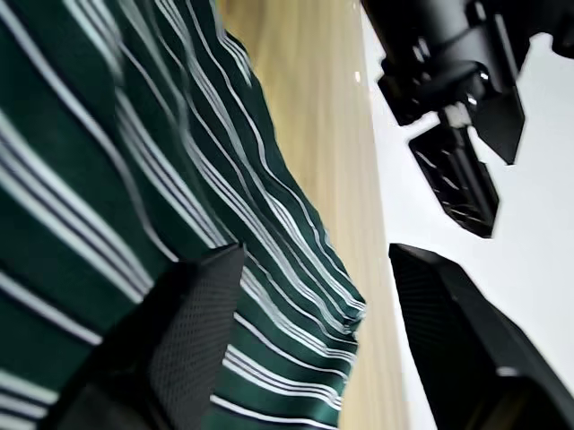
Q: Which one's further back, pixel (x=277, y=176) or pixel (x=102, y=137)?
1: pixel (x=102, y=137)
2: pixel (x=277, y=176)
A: 2
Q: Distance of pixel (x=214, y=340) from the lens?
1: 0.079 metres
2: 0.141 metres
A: 1
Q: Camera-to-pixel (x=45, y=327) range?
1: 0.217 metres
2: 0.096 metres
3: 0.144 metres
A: 2
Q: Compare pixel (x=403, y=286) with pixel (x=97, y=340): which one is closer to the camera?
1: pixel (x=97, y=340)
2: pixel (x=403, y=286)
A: 2
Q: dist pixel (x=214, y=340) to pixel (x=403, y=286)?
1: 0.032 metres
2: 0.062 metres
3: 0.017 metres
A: 2
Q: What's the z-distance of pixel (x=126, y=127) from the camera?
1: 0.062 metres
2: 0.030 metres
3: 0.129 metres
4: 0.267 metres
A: 3
